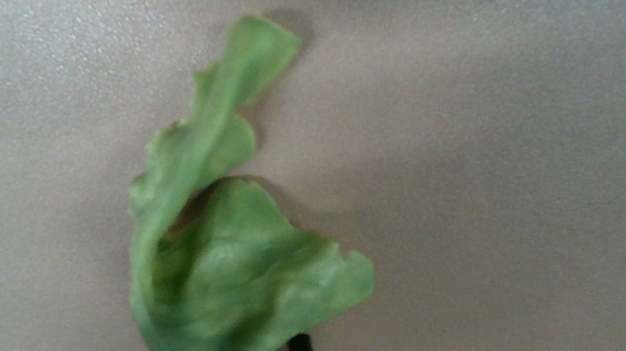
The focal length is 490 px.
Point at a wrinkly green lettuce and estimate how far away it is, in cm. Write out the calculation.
Pixel: (228, 280)
Edges: (131, 291), (316, 234)
Span in the image = √((316 - 131)² + (291 - 234)²) = 194 px
Physical span ≈ 5.2 cm
Distance from the camera = focal length · physical span / span in the image = 490 · 5.2 / 194 = 13.1 cm
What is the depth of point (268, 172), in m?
0.140
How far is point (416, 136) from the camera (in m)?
0.135
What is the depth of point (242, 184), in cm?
13.3
